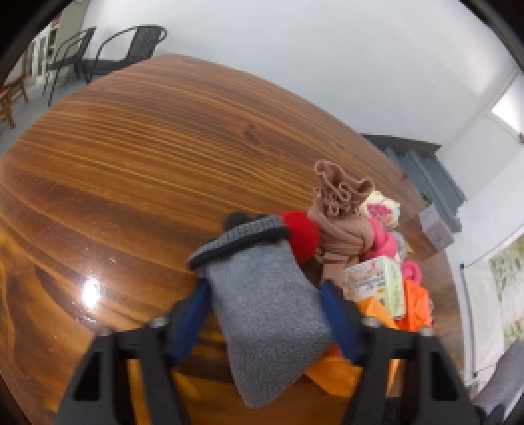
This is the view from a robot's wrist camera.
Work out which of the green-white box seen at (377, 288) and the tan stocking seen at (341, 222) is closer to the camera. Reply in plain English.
The green-white box.
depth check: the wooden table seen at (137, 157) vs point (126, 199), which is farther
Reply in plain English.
The wooden table seen at (137, 157) sits farther back.
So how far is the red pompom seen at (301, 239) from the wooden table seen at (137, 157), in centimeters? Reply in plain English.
I get 16.2 cm.
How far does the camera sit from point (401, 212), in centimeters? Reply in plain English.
It's about 37.2 cm away.
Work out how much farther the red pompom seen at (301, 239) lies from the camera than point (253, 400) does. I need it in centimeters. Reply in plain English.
5.7 cm.
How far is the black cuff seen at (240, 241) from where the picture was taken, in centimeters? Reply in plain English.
10.4 cm, roughly.
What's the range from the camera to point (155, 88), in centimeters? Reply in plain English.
22.3 cm from the camera.
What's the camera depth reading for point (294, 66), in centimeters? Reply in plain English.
The camera is 118.8 cm from point (294, 66).
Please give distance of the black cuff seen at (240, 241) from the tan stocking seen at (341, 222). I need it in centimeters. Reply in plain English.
That's roughly 9.2 cm.
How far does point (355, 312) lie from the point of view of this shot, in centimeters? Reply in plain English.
Around 8.2 cm.
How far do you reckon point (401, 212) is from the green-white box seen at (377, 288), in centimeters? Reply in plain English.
~33.9 cm
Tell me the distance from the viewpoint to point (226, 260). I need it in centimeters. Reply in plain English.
Roughly 10.8 cm.
